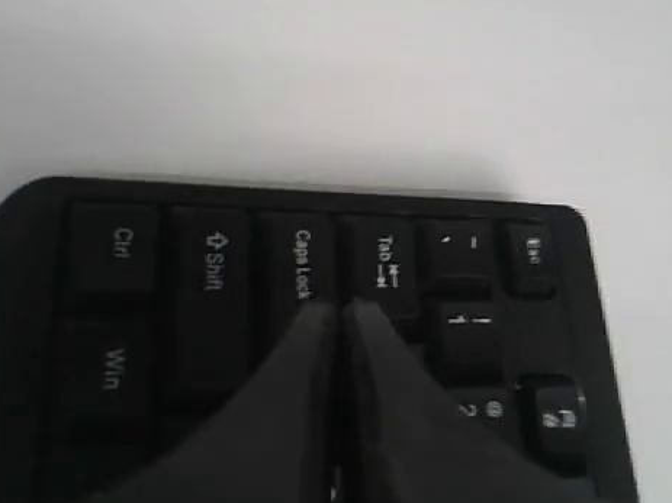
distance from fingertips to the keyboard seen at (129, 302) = 46 mm
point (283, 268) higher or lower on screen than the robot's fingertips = higher
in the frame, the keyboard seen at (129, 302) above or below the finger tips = above
